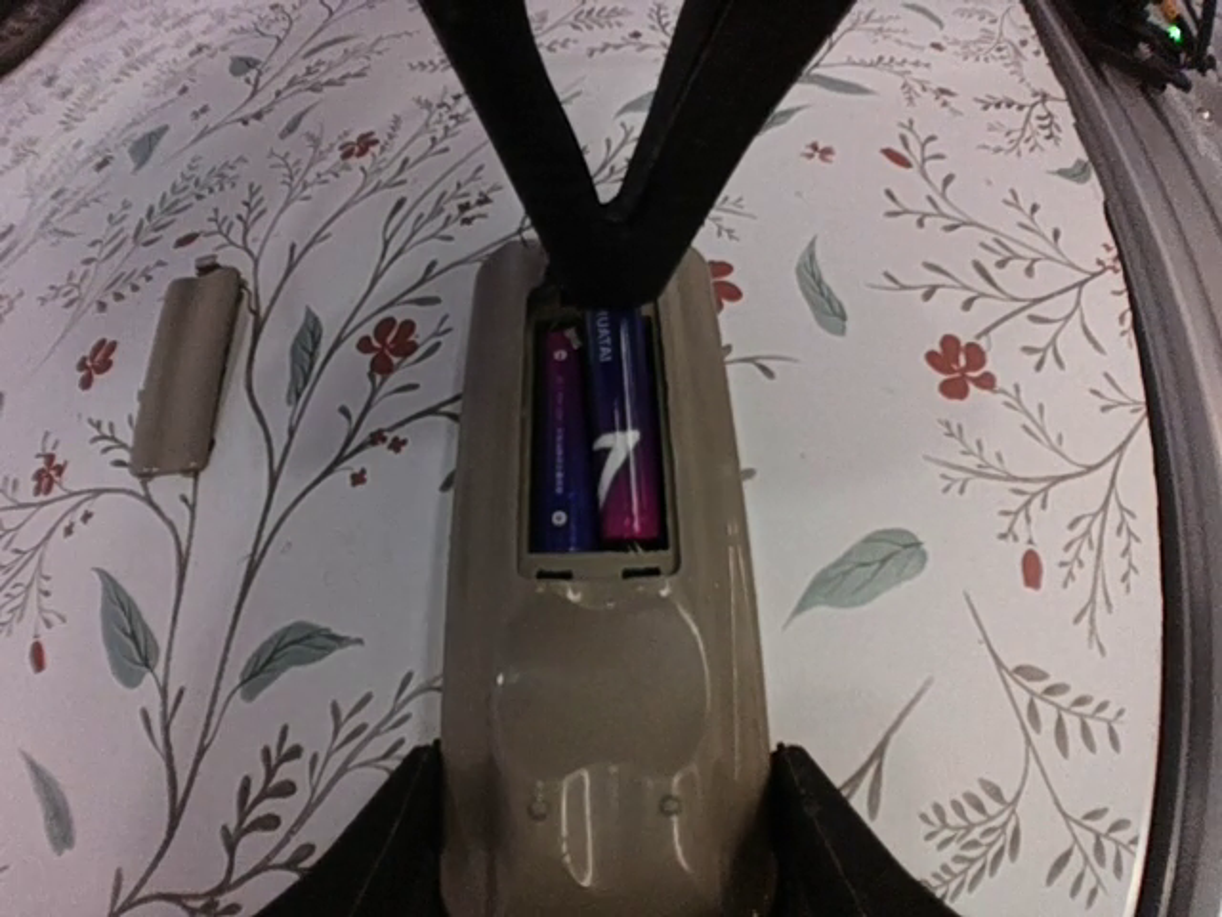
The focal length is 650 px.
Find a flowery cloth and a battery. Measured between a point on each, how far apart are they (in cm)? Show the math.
Flowery cloth: pixel (222, 635), depth ≈ 11.0 cm
Battery: pixel (617, 335), depth ≈ 11.0 cm
Difference across the image ≈ 9.6 cm
Depth difference = 11.0 − 11.0 = 0.0 cm
Total distance = √(difference across the image² + depth difference²) = √(9.6² + 0.0²) = 9.6 cm
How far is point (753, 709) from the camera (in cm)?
8.7
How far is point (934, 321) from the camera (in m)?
0.141
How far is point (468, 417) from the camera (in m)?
0.114
